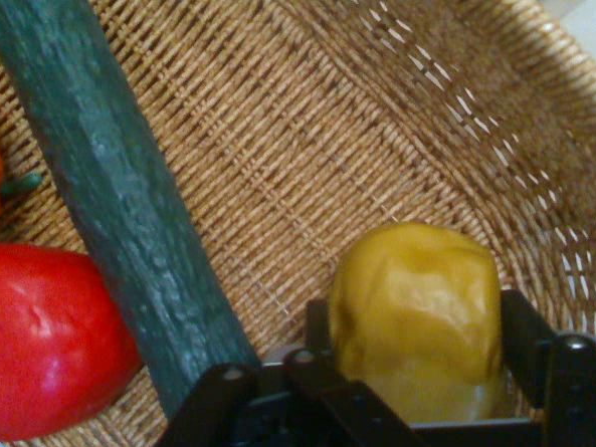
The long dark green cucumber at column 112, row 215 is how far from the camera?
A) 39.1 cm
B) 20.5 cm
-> B
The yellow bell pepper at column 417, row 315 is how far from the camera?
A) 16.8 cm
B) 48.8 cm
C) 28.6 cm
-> A
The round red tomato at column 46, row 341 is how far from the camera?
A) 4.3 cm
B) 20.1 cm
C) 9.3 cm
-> B
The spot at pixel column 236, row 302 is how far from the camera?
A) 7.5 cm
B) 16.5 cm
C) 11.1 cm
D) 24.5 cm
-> D
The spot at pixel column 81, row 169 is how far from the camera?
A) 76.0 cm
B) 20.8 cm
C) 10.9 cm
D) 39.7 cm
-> B
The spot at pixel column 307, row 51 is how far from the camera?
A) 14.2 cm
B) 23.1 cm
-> B
